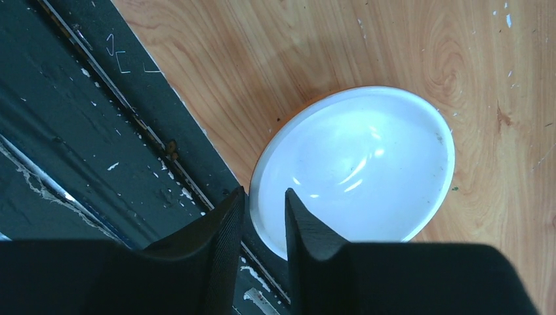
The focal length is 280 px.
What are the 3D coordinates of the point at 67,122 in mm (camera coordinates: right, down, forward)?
(-123, -20, 166)

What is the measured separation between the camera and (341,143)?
17.9 centimetres

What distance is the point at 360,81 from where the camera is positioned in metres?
0.186

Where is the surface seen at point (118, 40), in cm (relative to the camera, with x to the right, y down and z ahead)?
(-8.8, -6.4, 15.6)

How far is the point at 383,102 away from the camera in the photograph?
0.154 meters

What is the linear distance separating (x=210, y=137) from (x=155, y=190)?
57 millimetres

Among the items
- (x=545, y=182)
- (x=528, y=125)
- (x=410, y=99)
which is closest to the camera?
(x=410, y=99)

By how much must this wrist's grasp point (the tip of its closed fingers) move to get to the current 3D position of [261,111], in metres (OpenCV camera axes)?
(-0.003, -0.048, 0.035)

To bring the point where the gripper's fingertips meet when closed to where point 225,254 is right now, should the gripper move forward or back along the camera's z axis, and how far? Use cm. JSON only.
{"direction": "back", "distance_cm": 5.5}

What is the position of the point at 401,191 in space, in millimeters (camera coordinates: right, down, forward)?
(81, 23, 179)

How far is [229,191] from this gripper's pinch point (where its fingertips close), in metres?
0.071

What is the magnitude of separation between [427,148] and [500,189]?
0.156 metres

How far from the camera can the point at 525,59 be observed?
0.199 m

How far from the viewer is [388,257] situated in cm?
3.3

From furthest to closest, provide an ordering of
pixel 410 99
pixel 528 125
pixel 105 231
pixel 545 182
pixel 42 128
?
pixel 545 182 → pixel 528 125 → pixel 105 231 → pixel 42 128 → pixel 410 99

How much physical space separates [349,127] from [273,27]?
0.245ft

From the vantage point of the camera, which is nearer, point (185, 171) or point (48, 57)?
point (48, 57)

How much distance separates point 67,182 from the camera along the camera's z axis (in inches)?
7.16

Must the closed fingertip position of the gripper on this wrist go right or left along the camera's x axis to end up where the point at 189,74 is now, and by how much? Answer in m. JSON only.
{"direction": "left", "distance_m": 0.045}

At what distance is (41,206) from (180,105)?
11.4 centimetres

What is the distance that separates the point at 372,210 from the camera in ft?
0.616

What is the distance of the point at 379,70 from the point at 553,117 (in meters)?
0.165

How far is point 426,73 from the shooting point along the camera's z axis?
19.1cm

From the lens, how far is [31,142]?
0.167m

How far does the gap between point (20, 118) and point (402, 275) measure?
0.684ft

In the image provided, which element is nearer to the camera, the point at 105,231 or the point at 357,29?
the point at 357,29

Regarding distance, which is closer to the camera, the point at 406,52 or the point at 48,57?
the point at 48,57
